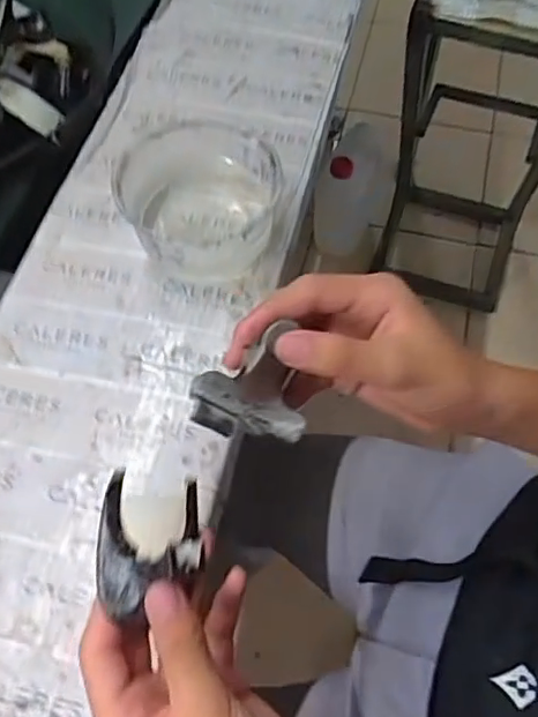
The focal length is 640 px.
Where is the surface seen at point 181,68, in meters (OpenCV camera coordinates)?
(-0.080, -0.269, 0.610)

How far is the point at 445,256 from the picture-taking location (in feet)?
5.033

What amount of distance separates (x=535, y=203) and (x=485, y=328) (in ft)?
1.439

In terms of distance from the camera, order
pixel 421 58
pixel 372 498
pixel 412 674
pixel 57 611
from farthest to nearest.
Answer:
pixel 421 58 > pixel 372 498 > pixel 412 674 > pixel 57 611

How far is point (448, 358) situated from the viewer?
0.339m

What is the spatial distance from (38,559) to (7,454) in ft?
0.246

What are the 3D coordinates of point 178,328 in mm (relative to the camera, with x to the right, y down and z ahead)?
(-65, -22, 472)

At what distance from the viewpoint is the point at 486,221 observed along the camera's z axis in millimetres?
1588

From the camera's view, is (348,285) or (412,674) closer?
(348,285)

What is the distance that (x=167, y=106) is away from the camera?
1.906 feet

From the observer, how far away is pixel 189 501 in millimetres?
325

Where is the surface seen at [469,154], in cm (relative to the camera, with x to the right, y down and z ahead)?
(55.1, -56.1, 175.9)

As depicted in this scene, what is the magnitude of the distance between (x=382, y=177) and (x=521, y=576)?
4.216 feet

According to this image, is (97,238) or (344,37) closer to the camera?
(97,238)

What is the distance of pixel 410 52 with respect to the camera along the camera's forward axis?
1019mm

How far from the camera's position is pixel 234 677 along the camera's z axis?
32.6cm

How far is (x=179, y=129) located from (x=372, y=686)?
0.425 m

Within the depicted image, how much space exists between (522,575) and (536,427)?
0.339 feet

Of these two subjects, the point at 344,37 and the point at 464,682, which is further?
the point at 344,37

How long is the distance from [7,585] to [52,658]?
2.07 inches

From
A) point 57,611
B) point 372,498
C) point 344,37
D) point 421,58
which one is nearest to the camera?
point 57,611

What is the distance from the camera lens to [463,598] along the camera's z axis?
0.427 meters

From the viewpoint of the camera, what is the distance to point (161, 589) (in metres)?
0.290
